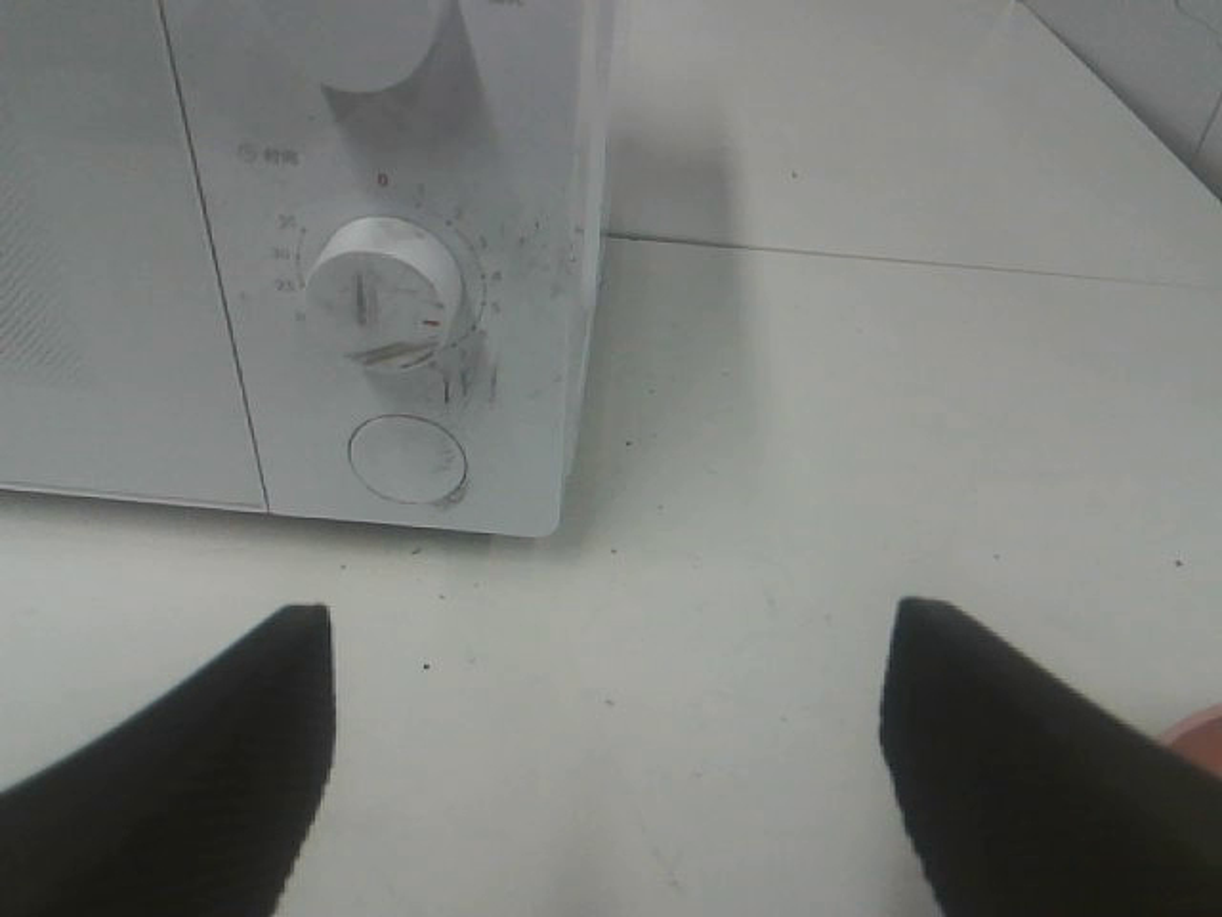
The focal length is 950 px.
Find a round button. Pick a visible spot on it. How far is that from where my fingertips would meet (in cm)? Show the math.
Where the fingertips would meet: at (612, 669), depth ≈ 12.0 cm
Round button: at (405, 457), depth ≈ 28.9 cm
Forward = object depth − fingertip depth = 28.9 − 12.0 = 16.9 cm
Right of the fingertips ≈ -6.2 cm
Down from the fingertips ≈ -2.0 cm
Total distance = √(forward² + right² + down²) = √(16.9² + (-6.2)² + (-2.0)²) = 18.1 cm
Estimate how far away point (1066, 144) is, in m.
0.684
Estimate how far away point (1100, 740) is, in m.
0.085
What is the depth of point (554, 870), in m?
0.241
